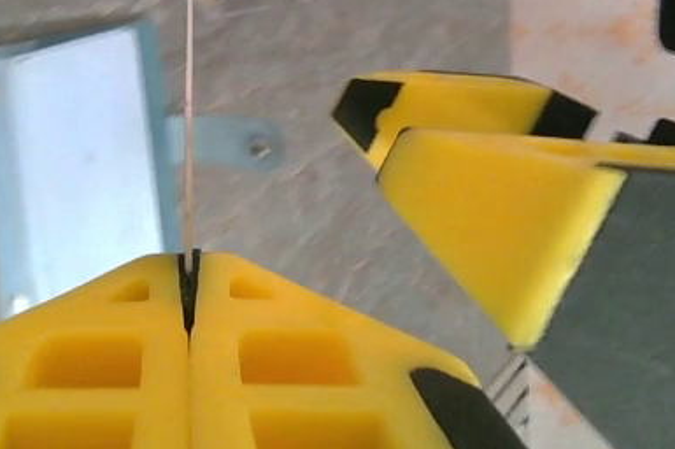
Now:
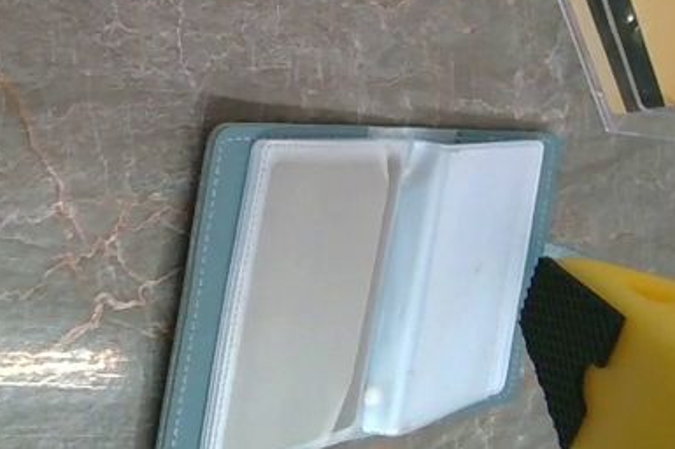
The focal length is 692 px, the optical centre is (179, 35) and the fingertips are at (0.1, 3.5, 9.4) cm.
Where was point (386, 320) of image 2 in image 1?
[3, 229]
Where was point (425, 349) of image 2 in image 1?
[56, 242]
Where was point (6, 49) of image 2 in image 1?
out of view
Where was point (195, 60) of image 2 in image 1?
out of view
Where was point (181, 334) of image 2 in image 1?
out of view
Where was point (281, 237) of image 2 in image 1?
out of view
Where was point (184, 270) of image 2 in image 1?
out of view
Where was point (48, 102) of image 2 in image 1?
out of view
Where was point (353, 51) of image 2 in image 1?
out of view
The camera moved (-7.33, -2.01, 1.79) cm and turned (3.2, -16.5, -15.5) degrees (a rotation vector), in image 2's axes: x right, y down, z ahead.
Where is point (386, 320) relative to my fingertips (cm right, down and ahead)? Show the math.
Same point in image 1: (3, 229)
Lens distortion: small
Corrected for the turn = (3, 229) rotated by (-3.2, 16.5, 15.5) degrees = (153, 236)
Shift in x = 153 - 386 = -233 px
Pixels from centre = 153 - 179 = -26 px
Depth = (focal length × move right - pixels from centre × move ahead) / shift = (692 × (-7.33) - (-26) × 1.79) / (-233) = (-5072.36 - (-46.54)) / (-233) = -5025.82 / (-233) = 21.6 cm
Right of the camera = (x - centre x) × depth / focal length = (386 - 179) × 21.6 / 692 = 6.5 cm
Down from the camera = (y - centre y) × depth / focal length = (320 - 35) × 21.6 / 692 = 8.9 cm
Offset = (right, down, depth) - fingertips = (6.5, 8.9, 21.6) - (0.1, 3.5, 9.4) = (6.4, 5.4, 12.2) cm
Is that point where the fingertips would close? no
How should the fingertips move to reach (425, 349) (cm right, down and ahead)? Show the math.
Same point in image 1: (56, 242)
Lens distortion: small
Corrected for the turn = (56, 242) rotated by (-3.2, 16.5, 15.5) degrees = (198, 266)
Shift in x = 198 - 425 = -227 px
Pixels from centre = 198 - 179 = 19 px
Depth = (focal length × move right - pixels from centre × move ahead) / shift = (692 × (-7.33) - 19 × 1.79) / (-227) = (-5072.36 - 34.01) / (-227) = -5106.37 / (-227) = 22.5 cm
Right of the camera = (x - centre x) × depth / focal length = (425 - 179) × 22.5 / 692 = 8.0 cm
Down from the camera = (y - centre y) × depth / focal length = (349 - 35) × 22.5 / 692 = 10.2 cm
Offset = (right, down, depth) - fingertips = (8.0, 10.2, 22.5) - (0.1, 3.5, 9.4) = (7.9, 6.7, 13.1) cm
Is that point where the fingertips would close? no
